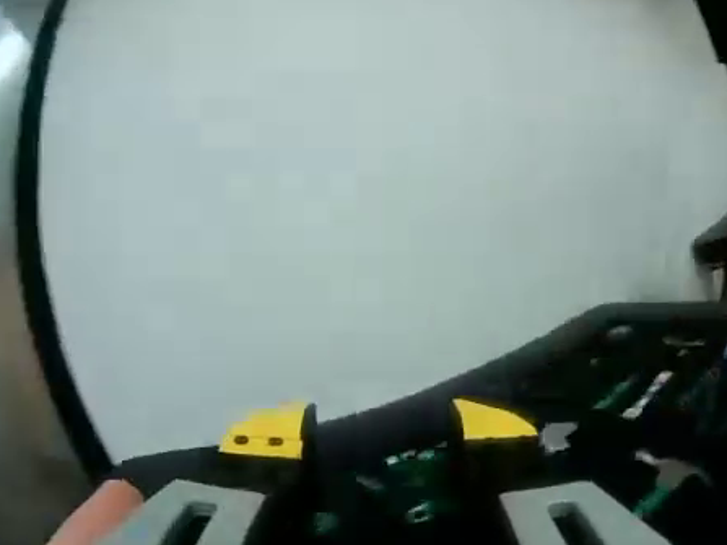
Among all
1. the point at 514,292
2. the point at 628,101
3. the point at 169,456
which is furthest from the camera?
the point at 628,101

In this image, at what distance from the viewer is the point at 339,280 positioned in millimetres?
613

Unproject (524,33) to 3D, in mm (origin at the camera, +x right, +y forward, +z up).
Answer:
(454, 733, 686)

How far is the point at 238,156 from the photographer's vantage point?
58.1 cm

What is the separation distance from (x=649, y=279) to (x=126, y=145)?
141.0 centimetres

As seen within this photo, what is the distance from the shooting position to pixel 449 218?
662 millimetres

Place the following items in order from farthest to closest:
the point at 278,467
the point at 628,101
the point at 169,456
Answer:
1. the point at 628,101
2. the point at 169,456
3. the point at 278,467

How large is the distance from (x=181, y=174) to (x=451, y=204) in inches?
20.84

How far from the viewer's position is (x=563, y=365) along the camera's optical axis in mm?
455

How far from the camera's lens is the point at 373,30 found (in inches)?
25.29

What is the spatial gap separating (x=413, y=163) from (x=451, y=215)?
0.128 metres

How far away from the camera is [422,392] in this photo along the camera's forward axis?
0.623 metres

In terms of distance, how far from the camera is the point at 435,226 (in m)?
0.654

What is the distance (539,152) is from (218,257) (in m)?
0.742

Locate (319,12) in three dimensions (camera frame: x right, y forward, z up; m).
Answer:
(-0.113, 0.617, 0.589)

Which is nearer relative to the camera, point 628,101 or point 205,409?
point 205,409

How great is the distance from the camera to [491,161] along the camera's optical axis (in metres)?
0.687

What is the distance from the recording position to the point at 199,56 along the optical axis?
1.843ft

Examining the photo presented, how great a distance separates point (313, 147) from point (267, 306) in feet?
0.994

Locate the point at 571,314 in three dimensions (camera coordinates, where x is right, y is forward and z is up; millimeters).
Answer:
(499, 718, -110)

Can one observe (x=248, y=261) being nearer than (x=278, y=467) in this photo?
No

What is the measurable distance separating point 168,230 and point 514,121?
30.93 inches
